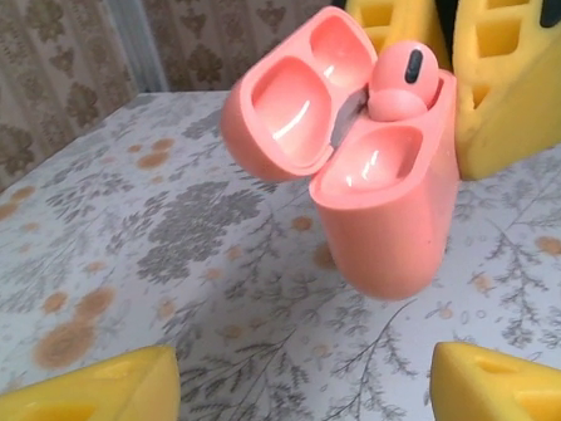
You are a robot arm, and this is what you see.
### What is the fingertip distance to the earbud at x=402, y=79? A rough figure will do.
62 mm.

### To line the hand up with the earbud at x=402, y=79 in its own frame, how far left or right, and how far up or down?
Right 21 mm; up 46 mm.

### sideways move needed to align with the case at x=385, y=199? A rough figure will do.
Right 13 mm.

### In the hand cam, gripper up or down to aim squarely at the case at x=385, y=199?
Up.

